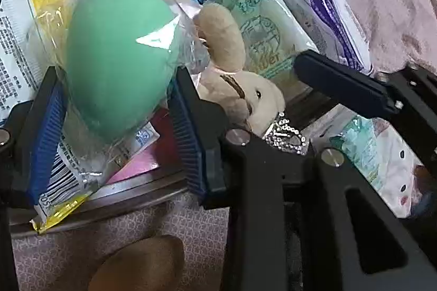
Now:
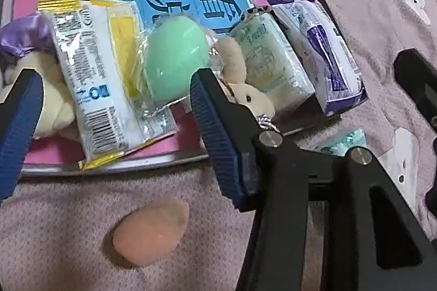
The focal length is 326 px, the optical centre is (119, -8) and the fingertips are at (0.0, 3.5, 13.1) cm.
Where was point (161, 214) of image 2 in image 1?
[151, 253]
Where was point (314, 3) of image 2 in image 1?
out of view
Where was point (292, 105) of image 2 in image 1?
[303, 93]
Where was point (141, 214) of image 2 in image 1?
[126, 255]
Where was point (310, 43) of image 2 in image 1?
[315, 11]
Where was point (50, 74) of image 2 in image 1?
out of view
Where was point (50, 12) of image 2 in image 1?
out of view
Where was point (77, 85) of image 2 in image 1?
out of view
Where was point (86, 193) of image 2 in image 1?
[57, 242]
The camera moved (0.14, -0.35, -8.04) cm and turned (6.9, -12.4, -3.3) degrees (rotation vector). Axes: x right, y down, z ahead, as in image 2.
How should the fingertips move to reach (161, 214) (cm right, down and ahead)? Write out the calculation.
Match in image 1: (151, 253)
Lens distortion: too large to triangulate
Estimated depth ~ 17.0 cm
Right of the camera ~ 2.7 cm
Down from the camera ~ 14.1 cm
Offset = (right, down, depth) - fingertips = (2.7, 14.1, 17.0) - (0.0, 3.5, 13.1) = (2.7, 10.6, 3.9) cm
Is that point where the fingertips would close? no
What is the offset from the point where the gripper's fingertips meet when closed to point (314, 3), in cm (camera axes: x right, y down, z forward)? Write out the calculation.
Match in image 1: out of view, so can't triangulate
Estimated depth ~ 24.8 cm
Right of the camera ~ 17.1 cm
Down from the camera ~ 1.0 cm
Offset = (right, down, depth) - fingertips = (17.1, 1.0, 24.8) - (0.0, 3.5, 13.1) = (17.1, -2.5, 11.7) cm
Is that point where the fingertips would close? no
